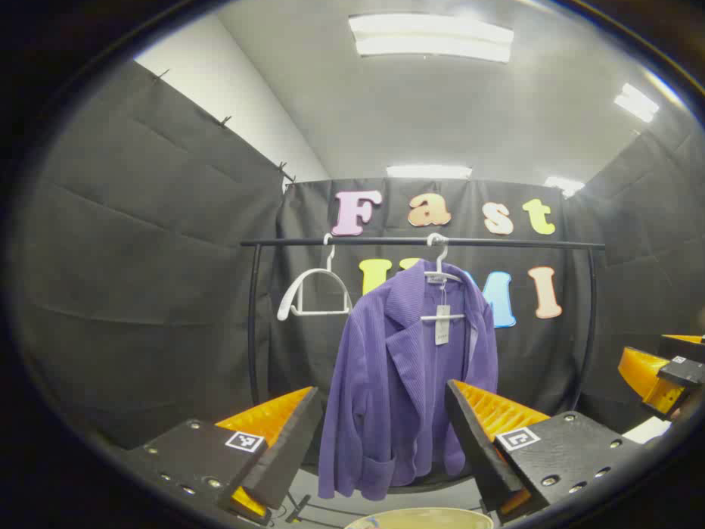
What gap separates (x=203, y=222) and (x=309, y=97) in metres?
1.998

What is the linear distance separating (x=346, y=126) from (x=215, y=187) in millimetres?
1979

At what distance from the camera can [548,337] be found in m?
0.777

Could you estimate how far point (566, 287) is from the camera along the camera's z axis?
2.570 ft

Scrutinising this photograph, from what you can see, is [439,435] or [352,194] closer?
[439,435]

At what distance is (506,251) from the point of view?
0.968 m

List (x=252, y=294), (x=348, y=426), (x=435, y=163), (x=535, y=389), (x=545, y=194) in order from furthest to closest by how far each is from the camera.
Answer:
(x=435, y=163) > (x=545, y=194) > (x=535, y=389) > (x=252, y=294) > (x=348, y=426)

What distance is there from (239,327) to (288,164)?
1375mm

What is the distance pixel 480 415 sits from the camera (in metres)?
0.086

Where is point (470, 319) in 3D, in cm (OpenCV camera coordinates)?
(25.6, 13.8, 47.1)

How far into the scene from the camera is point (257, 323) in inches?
43.90

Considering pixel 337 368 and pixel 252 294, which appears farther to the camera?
pixel 252 294

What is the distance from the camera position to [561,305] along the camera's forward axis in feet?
2.600

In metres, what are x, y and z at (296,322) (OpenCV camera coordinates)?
(-0.275, 0.316, 1.128)

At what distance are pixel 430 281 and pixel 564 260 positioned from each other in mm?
914

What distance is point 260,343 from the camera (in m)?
1.085

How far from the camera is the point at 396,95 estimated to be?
1.742 meters
